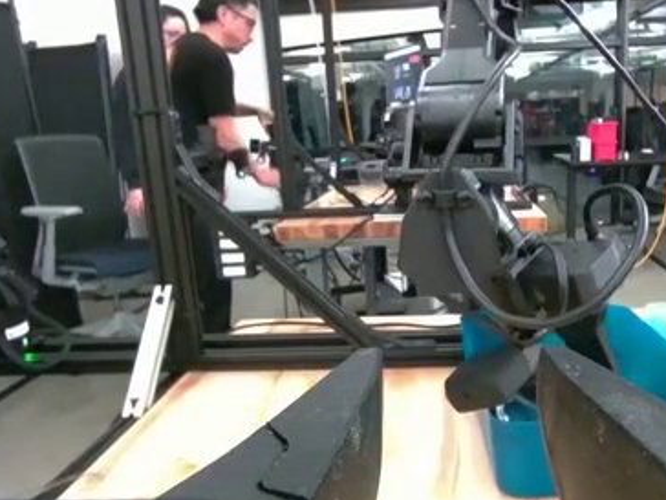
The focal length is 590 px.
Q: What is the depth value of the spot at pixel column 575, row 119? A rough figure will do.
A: 160 in.
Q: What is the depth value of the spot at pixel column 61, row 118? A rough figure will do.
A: 145 in.
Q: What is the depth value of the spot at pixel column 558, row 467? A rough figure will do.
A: 4 in.
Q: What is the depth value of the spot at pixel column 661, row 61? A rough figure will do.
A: 156 in.
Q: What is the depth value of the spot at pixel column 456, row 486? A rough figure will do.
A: 18 in.
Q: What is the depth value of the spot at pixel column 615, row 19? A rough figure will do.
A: 156 in.
